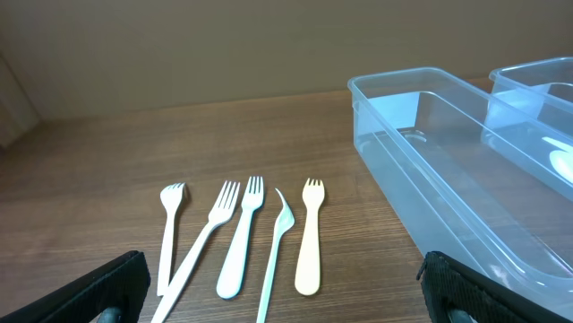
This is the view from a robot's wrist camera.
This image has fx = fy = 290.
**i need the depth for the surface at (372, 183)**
Maybe 14.4 in.

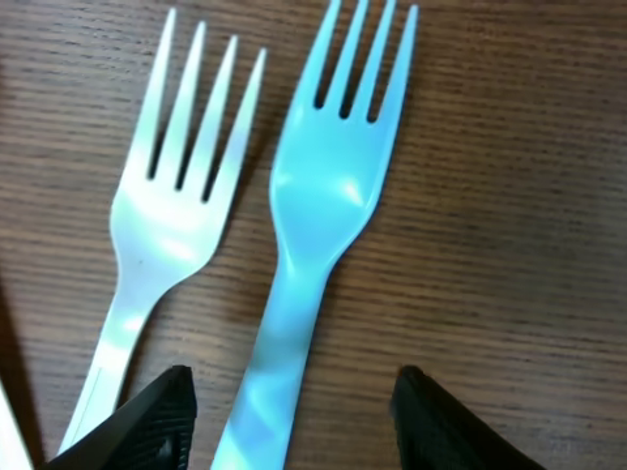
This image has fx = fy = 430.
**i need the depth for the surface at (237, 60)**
Maybe 3.8 in.

